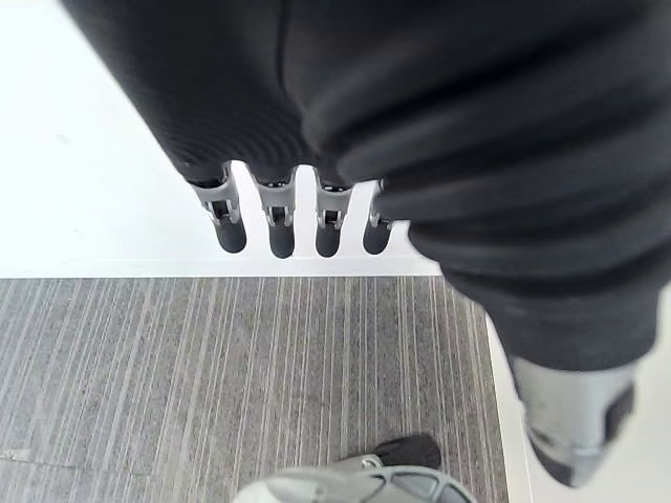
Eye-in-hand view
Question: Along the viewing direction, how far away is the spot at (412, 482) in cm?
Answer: Somewhere near 20.5 centimeters.

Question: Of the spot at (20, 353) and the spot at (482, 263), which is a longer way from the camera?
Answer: It would be the spot at (20, 353).

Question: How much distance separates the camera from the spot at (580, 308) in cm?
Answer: The camera is 6.5 centimeters from the spot at (580, 308).

